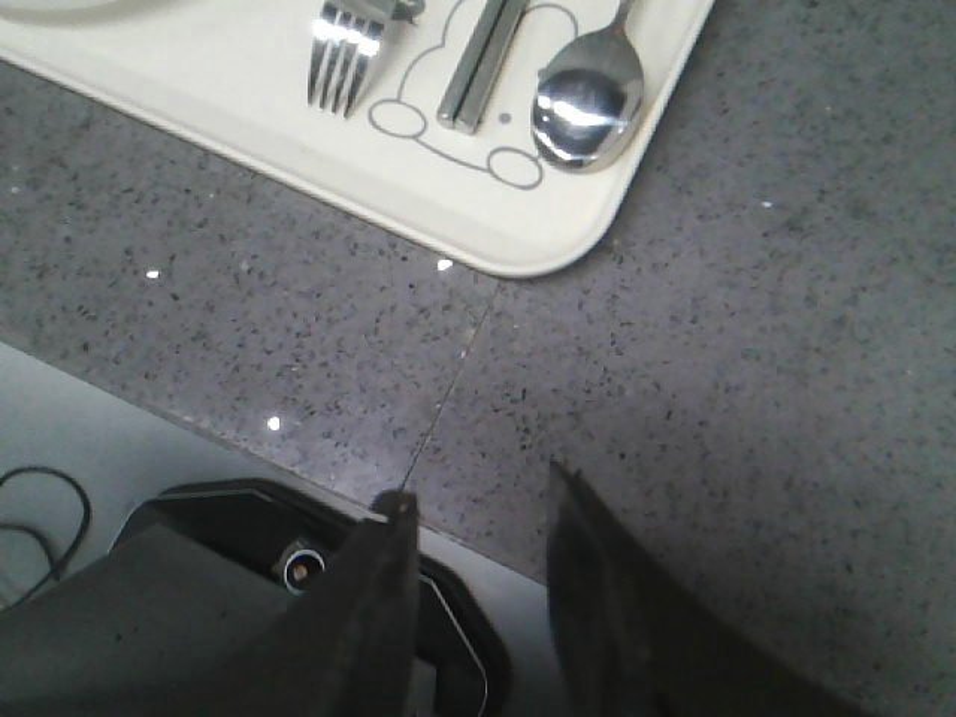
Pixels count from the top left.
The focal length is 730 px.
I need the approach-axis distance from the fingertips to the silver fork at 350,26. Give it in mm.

About 198 mm along the axis.

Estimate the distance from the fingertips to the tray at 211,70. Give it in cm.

It measures 23.1 cm.

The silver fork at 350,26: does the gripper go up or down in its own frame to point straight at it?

You'd move up.

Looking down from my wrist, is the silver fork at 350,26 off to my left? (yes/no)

yes

